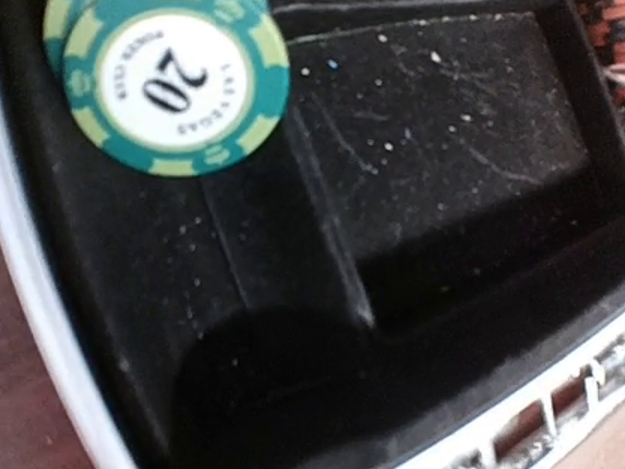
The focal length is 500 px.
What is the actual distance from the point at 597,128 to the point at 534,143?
2.4 cm

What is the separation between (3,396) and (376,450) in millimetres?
75

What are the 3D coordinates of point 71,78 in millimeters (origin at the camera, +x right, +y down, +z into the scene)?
(-37, -24, 70)

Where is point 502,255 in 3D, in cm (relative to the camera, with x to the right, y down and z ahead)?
(4.9, 0.5, 12.3)

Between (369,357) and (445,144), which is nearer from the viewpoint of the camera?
(369,357)

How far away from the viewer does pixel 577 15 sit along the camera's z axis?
12.6cm

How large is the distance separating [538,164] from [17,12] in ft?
0.425

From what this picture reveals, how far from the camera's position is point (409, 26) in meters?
0.121

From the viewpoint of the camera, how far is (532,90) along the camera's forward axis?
5.26 inches

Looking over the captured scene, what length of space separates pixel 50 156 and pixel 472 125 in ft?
0.326

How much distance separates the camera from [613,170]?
5.26 inches

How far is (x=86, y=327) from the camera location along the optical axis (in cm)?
6.8

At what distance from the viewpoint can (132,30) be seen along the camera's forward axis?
0.069 m

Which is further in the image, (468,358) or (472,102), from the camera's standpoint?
(472,102)

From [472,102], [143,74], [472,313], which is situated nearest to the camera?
[143,74]

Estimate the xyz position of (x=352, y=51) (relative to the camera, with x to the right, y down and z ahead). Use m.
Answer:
(0.009, -0.043, 0.115)

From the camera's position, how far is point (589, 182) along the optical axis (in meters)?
0.138

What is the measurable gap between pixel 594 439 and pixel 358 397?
0.347 ft

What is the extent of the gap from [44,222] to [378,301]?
7.0 centimetres

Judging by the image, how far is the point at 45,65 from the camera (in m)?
0.072

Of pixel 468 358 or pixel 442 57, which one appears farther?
pixel 442 57

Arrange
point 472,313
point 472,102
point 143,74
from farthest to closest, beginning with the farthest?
point 472,102 → point 472,313 → point 143,74

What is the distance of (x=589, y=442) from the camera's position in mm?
136
